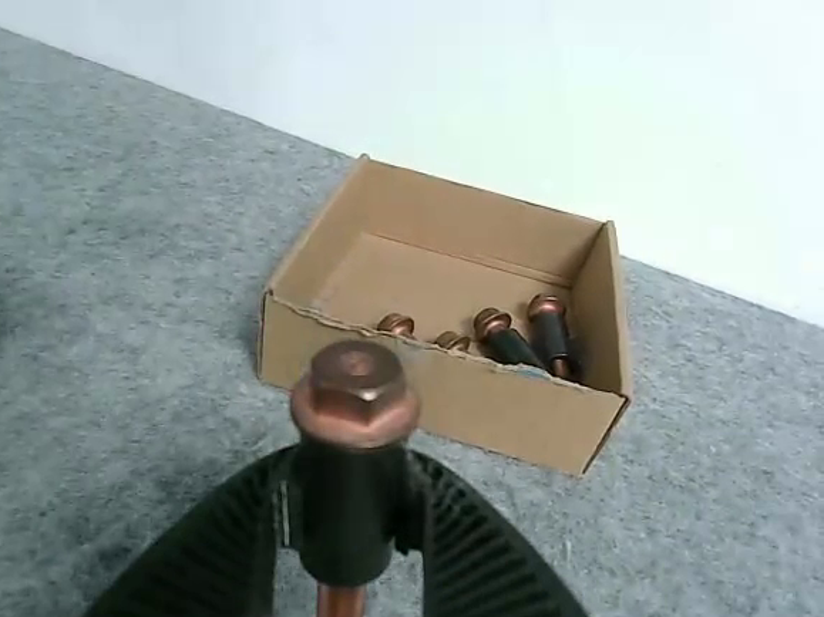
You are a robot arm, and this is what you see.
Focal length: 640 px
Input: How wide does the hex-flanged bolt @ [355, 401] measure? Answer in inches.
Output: 0.8
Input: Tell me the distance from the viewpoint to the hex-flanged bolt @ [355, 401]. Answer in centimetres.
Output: 9.6
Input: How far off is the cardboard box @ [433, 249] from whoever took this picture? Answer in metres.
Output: 0.398
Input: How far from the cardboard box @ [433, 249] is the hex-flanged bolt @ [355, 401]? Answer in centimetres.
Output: 31.1
